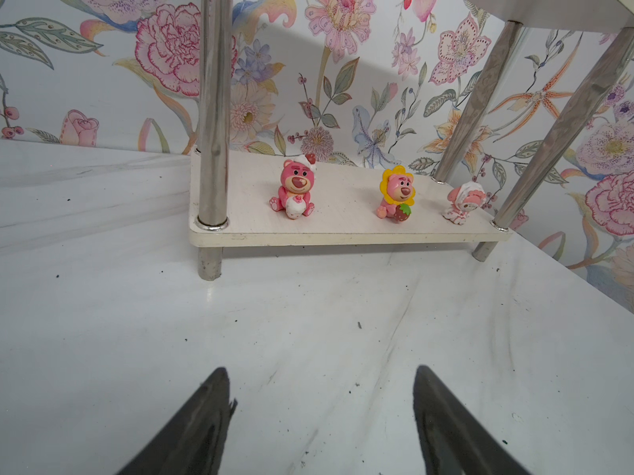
### If you guide a person facing the camera toward the pink pig seen at column 465, row 196 by clock directions, with 12 straight ahead, is it closer to 9 o'clock or 3 o'clock?
9 o'clock

### Which side of the pink pig seen at column 465, row 196 is its far side from the gripper, left or right, as the camera sees it?
right

